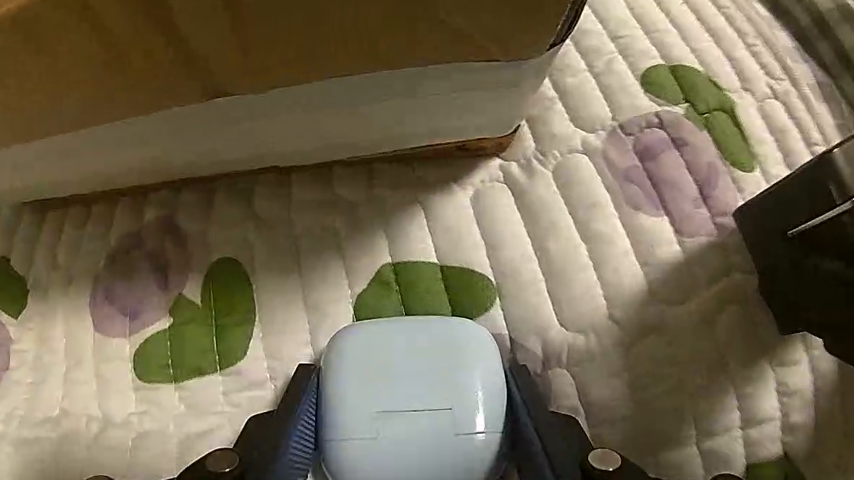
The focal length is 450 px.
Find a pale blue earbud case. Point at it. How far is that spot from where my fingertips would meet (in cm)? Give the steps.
Where the fingertips would meet: pixel (410, 378), depth: about 13.1 cm
Pale blue earbud case: pixel (412, 407), depth: about 9.7 cm
Forward = object depth - fingertip depth = 9.7 - 13.1 = -3.4 cm
Right of the fingertips: about 0.1 cm
Down from the fingertips: about -0.2 cm
Straight-line distance = sqrt(forward^2 + right^2 + down^2) = sqrt((-3.4)^2 + 0.1^2 + (-0.2)^2) = 3.4 cm
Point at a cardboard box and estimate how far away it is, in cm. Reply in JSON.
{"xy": [282, 7], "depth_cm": 6.6}
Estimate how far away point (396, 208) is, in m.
0.133
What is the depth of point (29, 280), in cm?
12.3
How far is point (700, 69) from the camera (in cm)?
12.5
